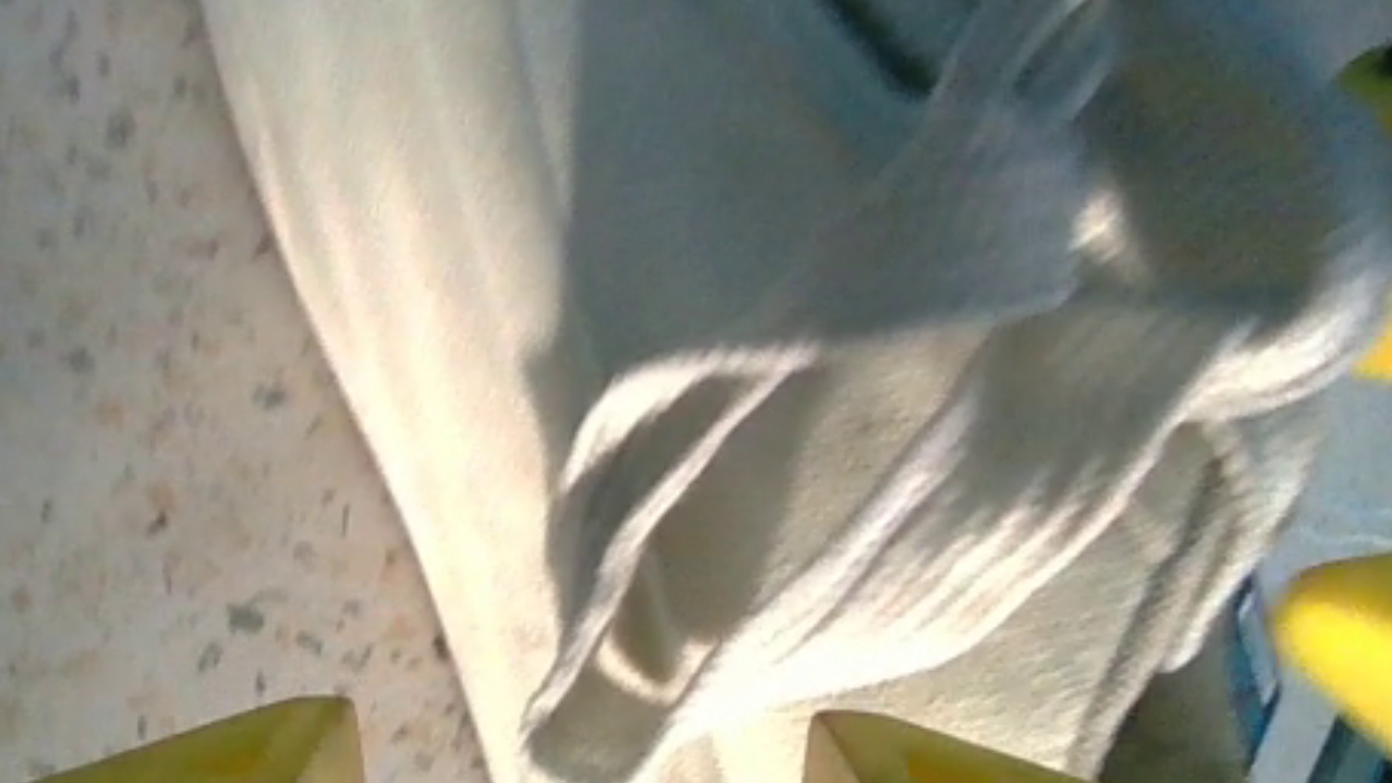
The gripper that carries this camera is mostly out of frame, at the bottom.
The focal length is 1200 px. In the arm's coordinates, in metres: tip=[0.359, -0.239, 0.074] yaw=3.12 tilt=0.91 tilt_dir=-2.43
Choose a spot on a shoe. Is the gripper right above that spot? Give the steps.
Shoe: at (842, 276)
Spot straight below the gripper: (220, 662)
Offset right in the image ≈ 0.016 m
Offset up in the image ≈ 0.039 m
Image right, in the arm's axes = (cos(yaw), sin(yaw)) = (cos(3.12), sin(3.12)) = (-1.000, 0.022)
Image up, in the arm's axes = (-sin(yaw), cos(yaw)) = (-0.022, -1.000)
Move = offset right · image right + offset up · image up = 0.016 · (-1.000, 0.022) + 0.039 · (-0.022, -1.000) = (-0.017, -0.039) m
Goal = tip + move = (0.359, -0.239) + (-0.017, -0.039) = (0.342, -0.278) m
Distance to move = √((-0.017)² + (-0.039)²) = 0.043 m
Lined up (within 0.02 m)? 0.043 ≥ 0.02, so no
